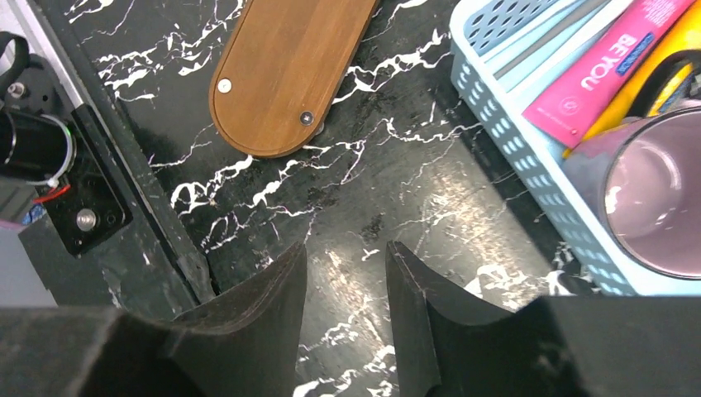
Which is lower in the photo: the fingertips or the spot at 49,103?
the fingertips

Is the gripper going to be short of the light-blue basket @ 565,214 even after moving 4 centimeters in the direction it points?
yes

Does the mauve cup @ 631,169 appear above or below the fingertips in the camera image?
above

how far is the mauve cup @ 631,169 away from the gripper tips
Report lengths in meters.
0.242 meters

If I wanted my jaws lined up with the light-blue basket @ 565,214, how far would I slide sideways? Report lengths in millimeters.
right by 142 millimeters

